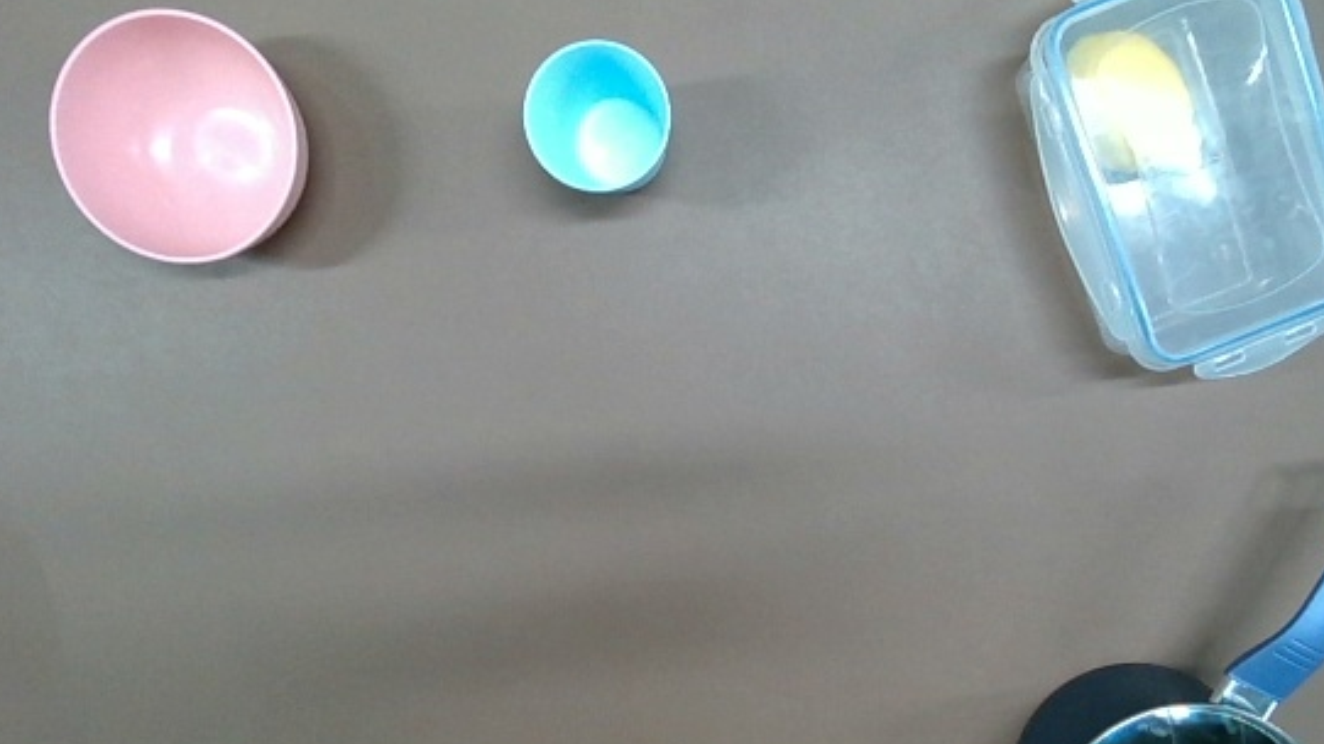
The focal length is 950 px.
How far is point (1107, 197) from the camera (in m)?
0.502
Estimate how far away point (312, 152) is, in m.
0.568
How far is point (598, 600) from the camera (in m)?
0.614
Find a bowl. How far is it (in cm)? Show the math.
Pixel: (174, 126)
Edges: (178, 11), (178, 263)
Span in the image = 263 - 11 = 252 px
Actual span ~ 13.6 cm
Distance from the camera = focal length * actual span / span in the image = 950 * 13.6 / 252 = 51.3 cm
